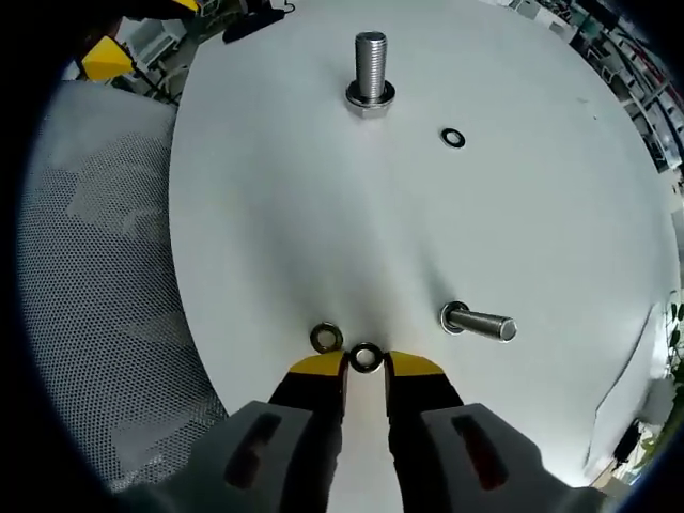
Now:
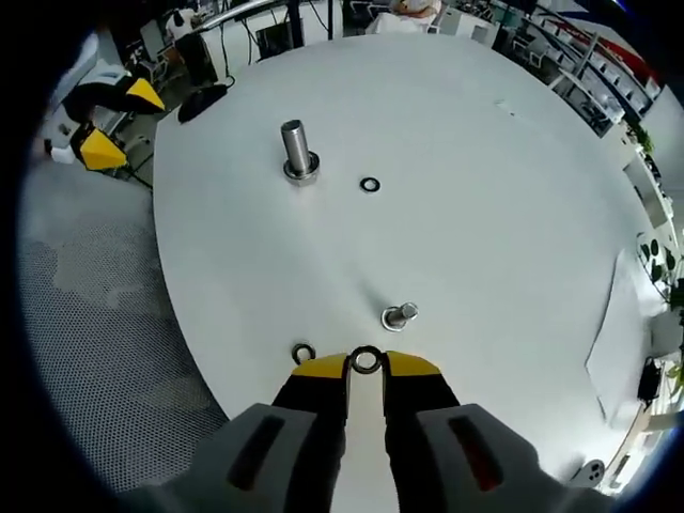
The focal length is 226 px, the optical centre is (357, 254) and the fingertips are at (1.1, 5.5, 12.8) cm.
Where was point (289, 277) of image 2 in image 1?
[327, 231]
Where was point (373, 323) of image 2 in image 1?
[428, 317]
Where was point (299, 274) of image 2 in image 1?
[342, 230]
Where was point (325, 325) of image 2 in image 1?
[363, 307]
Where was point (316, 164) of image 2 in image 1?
[391, 94]
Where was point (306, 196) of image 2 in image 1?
[370, 131]
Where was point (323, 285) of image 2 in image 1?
[372, 252]
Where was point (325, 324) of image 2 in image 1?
[363, 305]
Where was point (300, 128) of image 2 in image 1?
[383, 42]
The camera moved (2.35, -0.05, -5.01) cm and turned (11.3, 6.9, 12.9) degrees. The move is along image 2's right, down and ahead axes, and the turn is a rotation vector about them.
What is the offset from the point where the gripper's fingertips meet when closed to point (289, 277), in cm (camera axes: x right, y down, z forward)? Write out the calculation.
In image 1: (327, 231)
Lens distortion: too large to triangulate
Estimated depth ≈ 18.4 cm
Right of the camera ≈ -5.8 cm
Down from the camera ≈ 1.9 cm
Offset = (right, down, depth) - fingertips = (-5.8, 1.9, 18.4) - (1.1, 5.5, 12.8) = (-6.9, -3.6, 5.6) cm
Between the fingers? no
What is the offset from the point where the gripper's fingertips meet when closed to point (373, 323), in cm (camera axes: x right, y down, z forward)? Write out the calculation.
In image 1: (428, 317)
Lens distortion: small
Corrected for the turn = (428, 317) rotated by (-11.3, -6.9, -12.9) degrees = (421, 349)
Parallax in x = 421 - 373 = 48 px
Pixels from centre = 421 - 357 = 64 px
Depth = (focal length × move right - pixels from centre × move ahead) / parallax = (226 × 2.35 - 64 × (-5.01)) / 48 = (531.1 - (-320.64)) / 48 = 851.74 / 48 = 17.7 cm
Right of the camera ≈ 1.3 cm
Down from the camera ≈ 5.6 cm
Offset = (right, down, depth) - fingertips = (1.3, 5.6, 17.7) - (1.1, 5.5, 12.8) = (0.2, 0.1, 4.9) cm
Between the fingers? no
